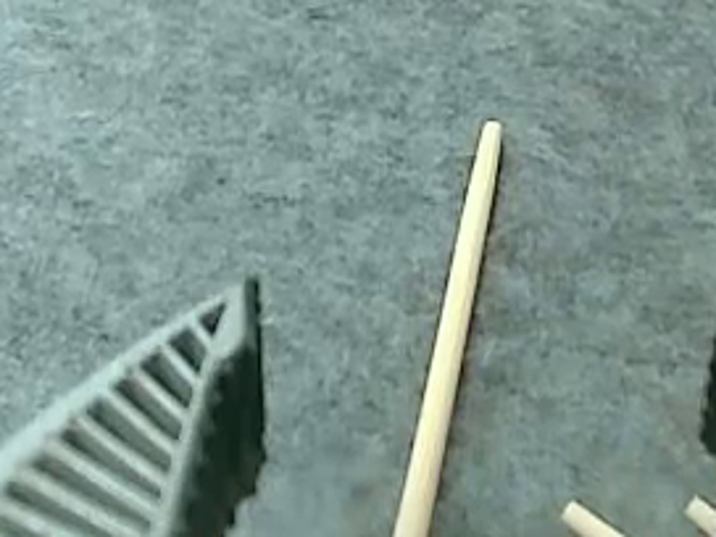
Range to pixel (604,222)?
259mm

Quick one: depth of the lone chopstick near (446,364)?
230mm

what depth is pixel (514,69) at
284mm

